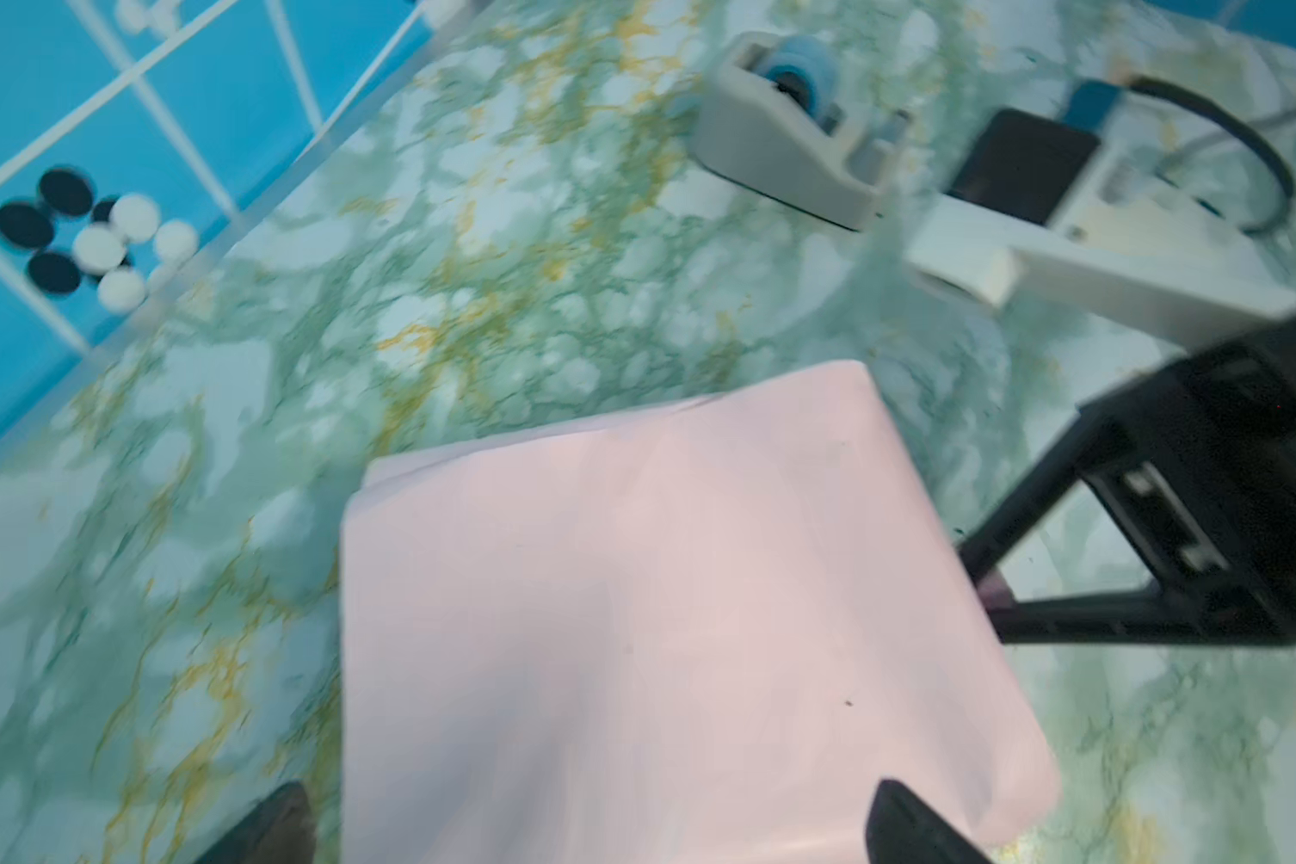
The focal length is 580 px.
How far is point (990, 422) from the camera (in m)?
0.295
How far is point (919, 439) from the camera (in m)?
0.293
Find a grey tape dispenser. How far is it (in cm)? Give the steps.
Pixel: (788, 134)
Edges: (705, 81), (896, 163)
Size in pixels = sqrt((896 - 705)**2 + (163 - 81)**2) = 208 px
Physical size ~ 11.5 cm
Depth = focal length * physical size / size in pixels = 580 * 11.5 / 208 = 32.1 cm
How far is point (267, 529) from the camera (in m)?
0.288
